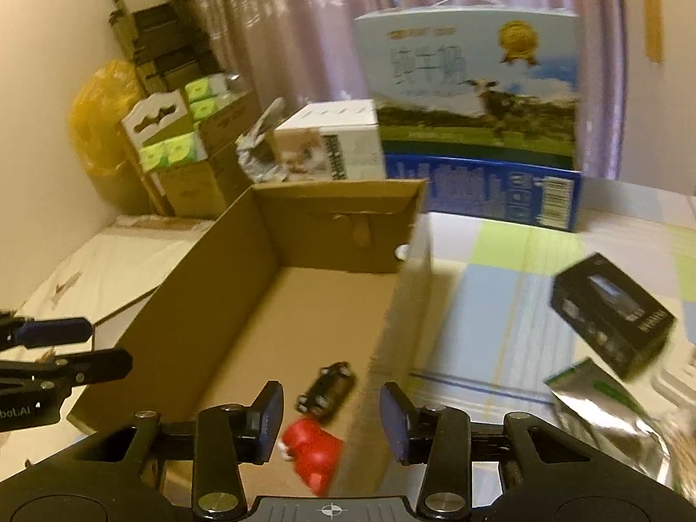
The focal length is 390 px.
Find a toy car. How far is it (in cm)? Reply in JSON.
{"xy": [327, 391], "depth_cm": 34.8}
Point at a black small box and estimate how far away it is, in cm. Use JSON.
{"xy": [614, 316], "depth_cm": 29.3}
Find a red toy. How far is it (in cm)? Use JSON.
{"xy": [314, 450], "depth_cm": 29.2}
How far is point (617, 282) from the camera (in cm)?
31.7
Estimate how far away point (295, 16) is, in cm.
133.3
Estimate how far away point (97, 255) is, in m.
1.354
